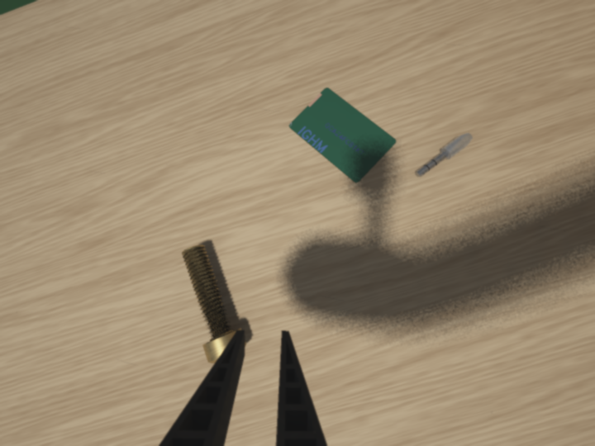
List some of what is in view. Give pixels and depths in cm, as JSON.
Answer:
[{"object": "plug", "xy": [446, 153], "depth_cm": 24.3}, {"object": "card", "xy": [342, 135], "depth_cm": 26.6}, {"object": "bolt", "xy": [208, 301], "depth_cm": 22.7}]

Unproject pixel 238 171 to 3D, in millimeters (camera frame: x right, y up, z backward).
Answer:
(-55, 48, -272)

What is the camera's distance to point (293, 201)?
0.26 meters

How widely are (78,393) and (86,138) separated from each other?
0.24 meters

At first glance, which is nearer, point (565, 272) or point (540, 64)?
point (565, 272)

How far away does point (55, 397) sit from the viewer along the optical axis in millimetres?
250

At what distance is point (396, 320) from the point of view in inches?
9.09

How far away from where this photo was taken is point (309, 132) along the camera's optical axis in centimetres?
27.0

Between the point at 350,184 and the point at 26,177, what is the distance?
1.073 ft

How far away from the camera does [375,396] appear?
0.22 m

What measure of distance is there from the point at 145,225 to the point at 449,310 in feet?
0.89

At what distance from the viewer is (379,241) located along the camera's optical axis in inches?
9.62

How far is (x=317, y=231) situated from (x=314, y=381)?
0.394 ft

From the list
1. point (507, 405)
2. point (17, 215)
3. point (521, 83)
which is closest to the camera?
point (507, 405)

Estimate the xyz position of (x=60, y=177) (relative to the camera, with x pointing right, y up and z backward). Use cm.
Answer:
(-23.9, 4.6, -29.3)

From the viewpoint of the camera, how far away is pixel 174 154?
0.28 m

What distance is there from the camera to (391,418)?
0.22 meters

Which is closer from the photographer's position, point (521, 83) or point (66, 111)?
point (521, 83)
